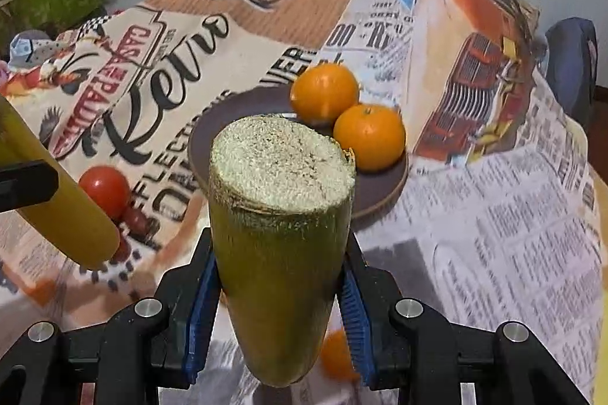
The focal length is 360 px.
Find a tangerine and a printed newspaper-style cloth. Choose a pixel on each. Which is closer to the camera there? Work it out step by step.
Tangerine: at (367, 130), depth ≈ 29.1 cm
Printed newspaper-style cloth: at (491, 233), depth ≈ 24.8 cm
Compare the depths: 24.8 < 29.1
Closer to the camera: printed newspaper-style cloth
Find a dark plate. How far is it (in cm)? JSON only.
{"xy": [377, 190], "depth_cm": 28.1}
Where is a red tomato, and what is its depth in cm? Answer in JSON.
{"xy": [104, 183], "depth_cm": 27.7}
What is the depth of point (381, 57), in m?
0.432
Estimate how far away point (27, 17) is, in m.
1.151
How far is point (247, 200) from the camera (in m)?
0.072
